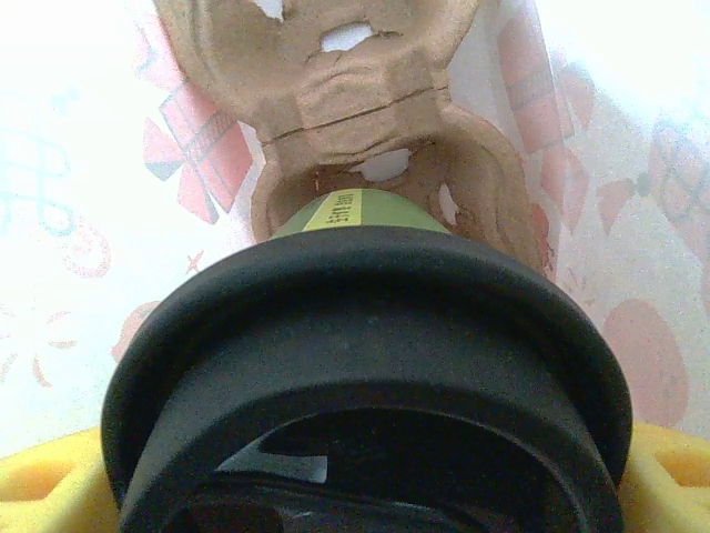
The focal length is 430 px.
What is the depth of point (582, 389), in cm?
6.6
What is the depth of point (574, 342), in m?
0.061
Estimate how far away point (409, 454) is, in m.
0.064
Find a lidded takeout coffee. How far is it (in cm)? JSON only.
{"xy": [366, 333], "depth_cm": 5.3}
